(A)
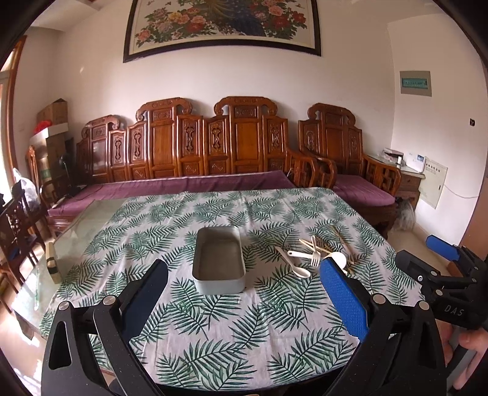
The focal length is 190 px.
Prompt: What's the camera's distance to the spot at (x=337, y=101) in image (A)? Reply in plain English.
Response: Around 141 cm.

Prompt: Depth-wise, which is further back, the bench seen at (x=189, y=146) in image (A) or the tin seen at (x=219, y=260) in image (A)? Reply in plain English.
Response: That's the bench.

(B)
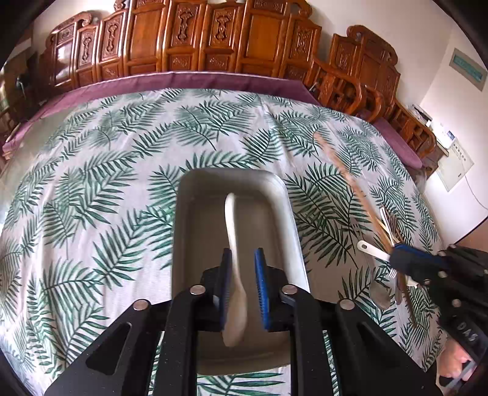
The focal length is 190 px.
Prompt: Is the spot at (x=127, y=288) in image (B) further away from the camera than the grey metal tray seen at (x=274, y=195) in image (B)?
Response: nope

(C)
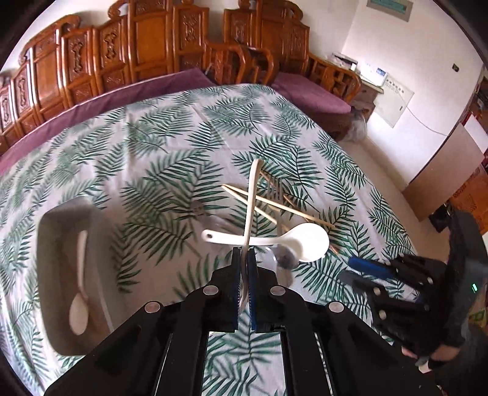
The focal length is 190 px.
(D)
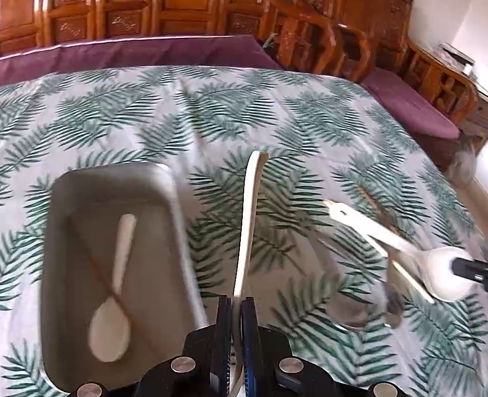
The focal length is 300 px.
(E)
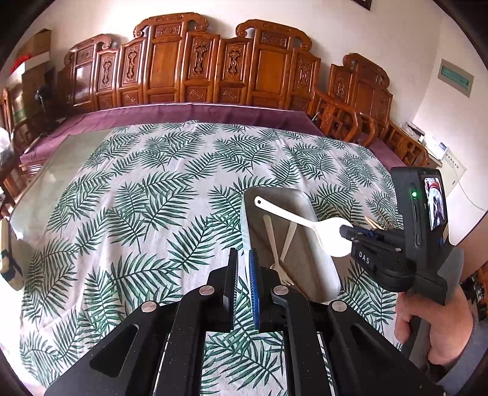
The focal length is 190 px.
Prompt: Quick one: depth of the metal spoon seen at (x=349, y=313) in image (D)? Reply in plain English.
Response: 28 cm.

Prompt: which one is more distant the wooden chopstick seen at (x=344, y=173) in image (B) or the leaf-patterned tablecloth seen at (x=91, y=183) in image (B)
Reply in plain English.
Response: The wooden chopstick sits farther back.

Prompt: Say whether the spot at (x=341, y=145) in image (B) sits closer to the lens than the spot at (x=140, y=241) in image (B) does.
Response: nope

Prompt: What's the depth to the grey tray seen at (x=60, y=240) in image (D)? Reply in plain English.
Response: Close to 24 cm.

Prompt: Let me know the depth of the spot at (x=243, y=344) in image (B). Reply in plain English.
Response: 16 cm, roughly.

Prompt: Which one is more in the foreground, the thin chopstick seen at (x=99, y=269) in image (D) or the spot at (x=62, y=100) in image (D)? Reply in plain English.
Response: I'd say the thin chopstick seen at (x=99, y=269) in image (D).

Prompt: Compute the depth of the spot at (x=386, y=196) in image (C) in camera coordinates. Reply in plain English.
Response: 118 cm.

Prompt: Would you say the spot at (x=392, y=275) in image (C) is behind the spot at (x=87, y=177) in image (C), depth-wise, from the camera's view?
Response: nope

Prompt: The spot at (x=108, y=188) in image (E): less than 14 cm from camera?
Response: nope

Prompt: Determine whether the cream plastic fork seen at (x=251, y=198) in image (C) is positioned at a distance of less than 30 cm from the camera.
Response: yep

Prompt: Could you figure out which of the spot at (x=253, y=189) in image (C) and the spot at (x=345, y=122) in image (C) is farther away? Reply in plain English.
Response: Looks like the spot at (x=345, y=122) in image (C).

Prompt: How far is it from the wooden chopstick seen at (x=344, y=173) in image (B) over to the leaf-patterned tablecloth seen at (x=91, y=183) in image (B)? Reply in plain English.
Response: Approximately 47 cm.

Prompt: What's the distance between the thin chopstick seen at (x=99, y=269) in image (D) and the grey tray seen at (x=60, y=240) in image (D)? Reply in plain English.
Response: ~5 cm

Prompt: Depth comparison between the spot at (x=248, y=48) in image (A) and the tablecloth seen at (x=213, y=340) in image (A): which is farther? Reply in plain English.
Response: It's the spot at (x=248, y=48) in image (A).

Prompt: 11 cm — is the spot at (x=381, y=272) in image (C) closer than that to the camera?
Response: nope

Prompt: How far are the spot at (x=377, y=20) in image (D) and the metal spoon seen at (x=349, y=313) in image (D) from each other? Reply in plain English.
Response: Just about 153 cm.

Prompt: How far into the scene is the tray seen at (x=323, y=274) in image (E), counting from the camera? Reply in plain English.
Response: The tray seen at (x=323, y=274) in image (E) sits about 27 cm away.

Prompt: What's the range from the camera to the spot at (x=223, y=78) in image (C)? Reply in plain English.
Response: I'd estimate 73 cm.

